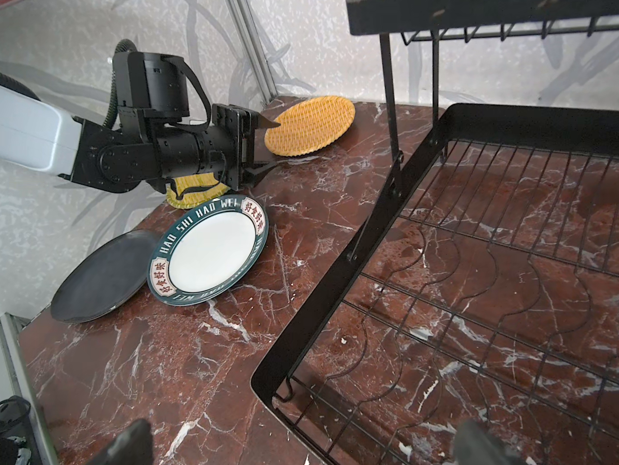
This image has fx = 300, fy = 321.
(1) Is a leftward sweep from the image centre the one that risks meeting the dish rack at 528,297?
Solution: no
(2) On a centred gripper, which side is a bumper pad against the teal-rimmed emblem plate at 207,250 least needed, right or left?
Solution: right
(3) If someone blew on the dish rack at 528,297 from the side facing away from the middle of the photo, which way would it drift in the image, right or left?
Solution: left
